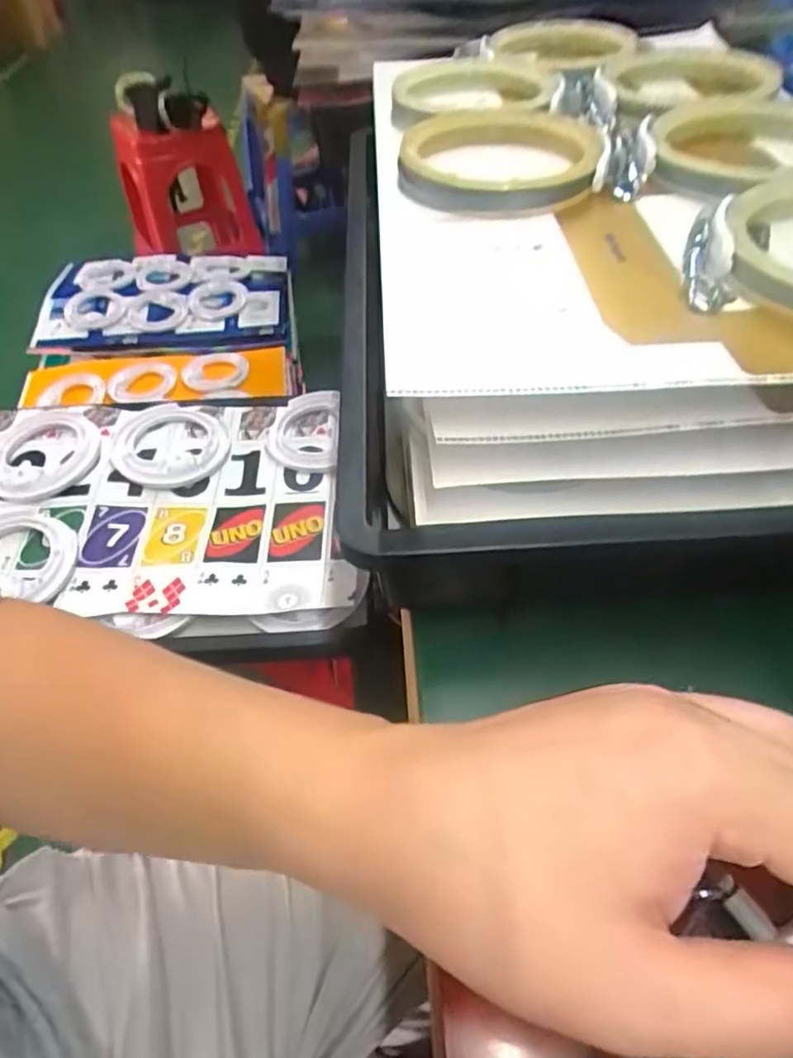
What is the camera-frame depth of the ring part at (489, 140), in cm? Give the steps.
Opposite edges: (397, 157), (601, 157)
Physical size across the line of sight ≈ 12.9 cm
Apparent size = 601 - 397 = 204 px
Focal length ≈ 620 px
Distance = focal length · physical size / apparent size = 620 · 12.9 / 204 = 39.2 cm
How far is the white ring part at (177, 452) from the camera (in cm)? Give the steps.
Opposite edges: (110, 447), (230, 447)
Physical size across the line of sight ≈ 14.3 cm
Apparent size = 230 - 110 = 120 px
Distance = focal length · physical size / apparent size = 620 · 14.3 / 120 = 73.9 cm
